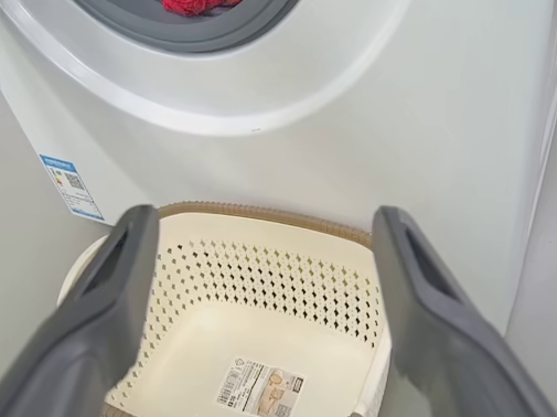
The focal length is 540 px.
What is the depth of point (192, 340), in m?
0.572
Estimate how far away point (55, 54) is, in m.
0.559
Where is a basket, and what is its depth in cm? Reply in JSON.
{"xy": [265, 290], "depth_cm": 57.0}
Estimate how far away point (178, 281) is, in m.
0.590
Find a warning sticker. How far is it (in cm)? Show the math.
Location: (260, 389)
Edges: (225, 378), (295, 401)
Size in the image = sqrt((295 - 225)**2 + (401 - 378)**2) = 74 px
Real size ~ 7.1 cm
Depth = focal length * real size / size in the image = 540 * 7.1 / 74 = 51.8 cm
